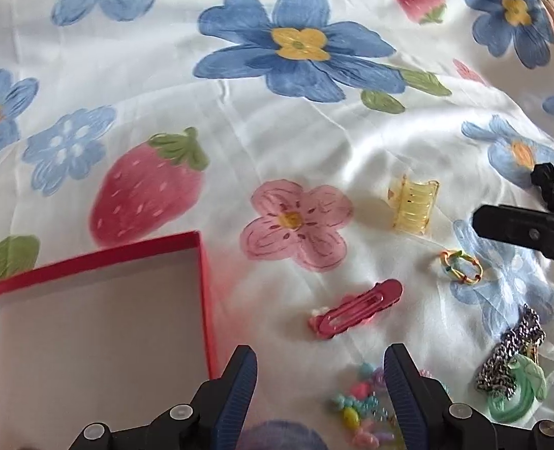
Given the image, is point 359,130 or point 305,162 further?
point 359,130

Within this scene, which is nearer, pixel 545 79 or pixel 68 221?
pixel 68 221

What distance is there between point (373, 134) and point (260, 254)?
0.158 metres

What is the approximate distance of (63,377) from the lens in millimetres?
151

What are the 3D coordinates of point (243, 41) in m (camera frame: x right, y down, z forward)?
(-0.053, -0.251, 0.373)

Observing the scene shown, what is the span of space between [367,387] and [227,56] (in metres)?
0.391

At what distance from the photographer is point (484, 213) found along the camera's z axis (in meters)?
0.139

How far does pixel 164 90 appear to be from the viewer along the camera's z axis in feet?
1.030

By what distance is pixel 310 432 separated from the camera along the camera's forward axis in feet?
0.434

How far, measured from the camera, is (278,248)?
0.207 meters

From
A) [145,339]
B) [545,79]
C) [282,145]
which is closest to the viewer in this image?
[145,339]

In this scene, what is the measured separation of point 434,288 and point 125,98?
35.3 centimetres

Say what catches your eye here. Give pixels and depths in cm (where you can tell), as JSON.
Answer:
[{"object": "green bow", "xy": [523, 387], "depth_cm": 11.8}, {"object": "beaded bracelet", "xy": [361, 407]}, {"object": "pink hair clip", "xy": [356, 308], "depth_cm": 17.3}, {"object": "small multicoloured ring", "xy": [460, 267]}, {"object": "flowered bedsheet", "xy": [326, 138], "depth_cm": 26.5}, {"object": "silver chain", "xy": [511, 346]}]

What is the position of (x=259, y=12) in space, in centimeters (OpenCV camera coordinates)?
(-3.5, -30.4, 37.3)

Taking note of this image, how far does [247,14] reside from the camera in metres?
0.368

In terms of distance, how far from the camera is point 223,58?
1.173ft

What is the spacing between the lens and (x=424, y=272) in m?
0.191

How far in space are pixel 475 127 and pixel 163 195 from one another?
0.354m
